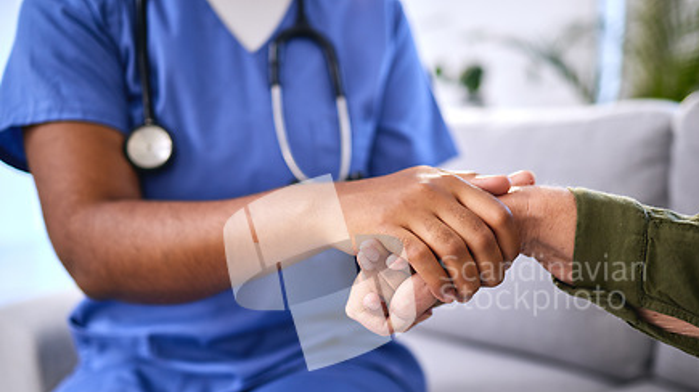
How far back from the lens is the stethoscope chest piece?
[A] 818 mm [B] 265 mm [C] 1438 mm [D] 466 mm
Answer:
[A] 818 mm
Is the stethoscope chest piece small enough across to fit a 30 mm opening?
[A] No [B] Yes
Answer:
[A] No
